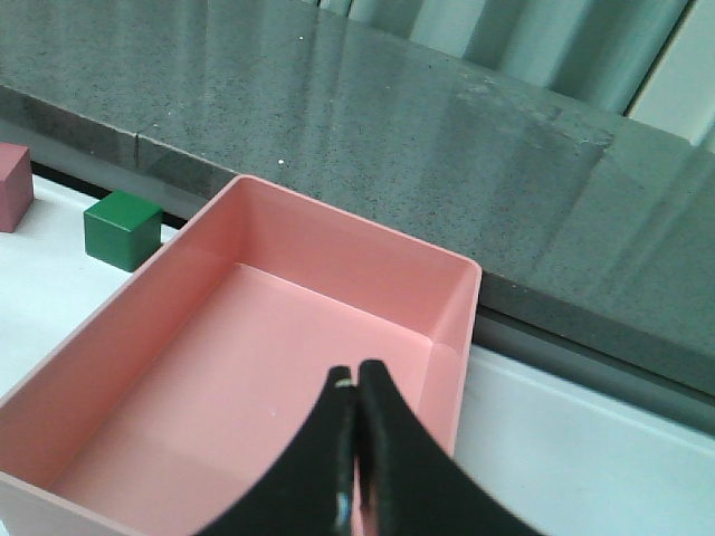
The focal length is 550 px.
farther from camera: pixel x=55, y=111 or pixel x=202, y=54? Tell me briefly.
It would be pixel x=202, y=54.
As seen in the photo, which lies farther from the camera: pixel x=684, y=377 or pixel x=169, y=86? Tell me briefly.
Pixel x=169, y=86 is the more distant one.
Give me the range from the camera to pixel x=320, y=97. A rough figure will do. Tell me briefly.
About 71 centimeters from the camera.
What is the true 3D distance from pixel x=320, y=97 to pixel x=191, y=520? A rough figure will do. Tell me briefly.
~52 centimeters
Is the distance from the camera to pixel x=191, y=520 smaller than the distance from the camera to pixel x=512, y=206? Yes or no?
yes
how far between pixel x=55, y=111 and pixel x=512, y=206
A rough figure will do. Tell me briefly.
About 48 centimeters, straight-line.
